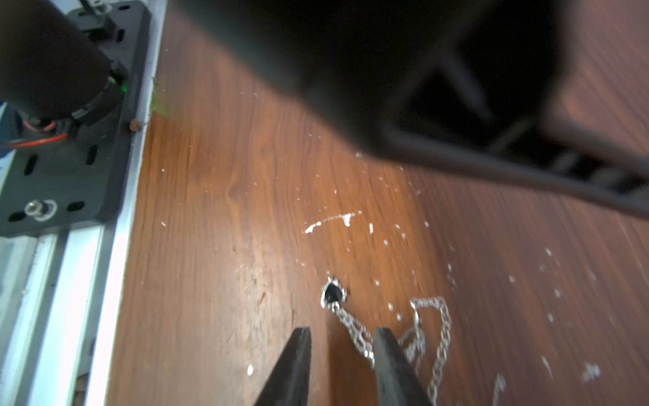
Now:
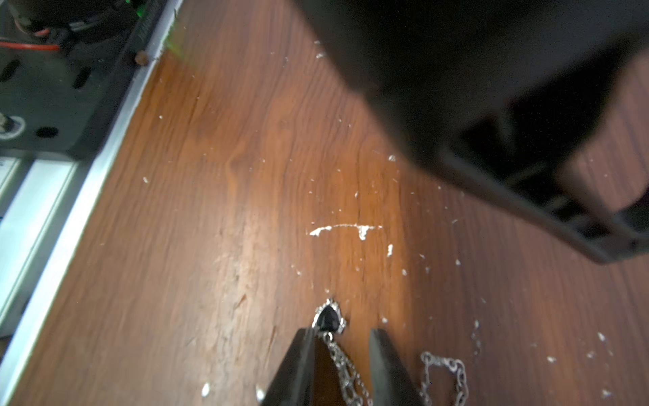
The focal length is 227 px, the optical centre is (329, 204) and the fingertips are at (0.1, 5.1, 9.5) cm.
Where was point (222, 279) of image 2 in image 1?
[244, 284]
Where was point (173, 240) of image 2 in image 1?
[197, 265]
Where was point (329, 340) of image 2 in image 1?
[336, 309]
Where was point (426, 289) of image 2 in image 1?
[405, 251]
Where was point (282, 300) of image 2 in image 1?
[294, 288]
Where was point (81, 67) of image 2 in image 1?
[89, 146]
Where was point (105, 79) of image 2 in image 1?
[111, 151]
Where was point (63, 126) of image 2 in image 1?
[87, 198]
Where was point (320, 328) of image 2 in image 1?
[328, 300]
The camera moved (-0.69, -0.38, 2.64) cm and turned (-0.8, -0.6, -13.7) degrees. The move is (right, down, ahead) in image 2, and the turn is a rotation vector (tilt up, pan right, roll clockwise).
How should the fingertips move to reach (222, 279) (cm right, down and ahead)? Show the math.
In image 1: (244, 284)
Lens distortion: small
Without the rotation = (244, 284) rotated by (0.8, 0.6, 13.7) degrees = (231, 258)
Disparity in y = 258 - 279 = -21 px
Pixels from centre = 258 - 204 = 54 px
Depth = (focal length * move down - pixels from centre * move ahead) / disparity = (227 * (-0.38) - 54 * 2.64) / (-21) = (-86.26 - 142.56) / (-21) = -228.82 / (-21) = 10.9 cm
Right of the camera ~ -5.2 cm
Down from the camera ~ 3.4 cm
From the fingertips = (right, down, depth) - fingertips = (-5.2, 3.4, 10.9) - (0.1, 5.1, 9.5) = (-5.3, -1.7, 1.4) cm
Between the fingers? no
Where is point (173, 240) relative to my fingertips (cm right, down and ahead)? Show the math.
In image 1: (197, 265)
Lens distortion: small, but non-square pixels can throw off triangulation
Depth ~ 11.1 cm
Right of the camera ~ -7.7 cm
Down from the camera ~ 1.6 cm
From the fingertips = (right, down, depth) - fingertips = (-7.7, 1.6, 11.1) - (0.1, 5.1, 9.5) = (-7.8, -3.5, 1.6) cm
Between the fingers? no
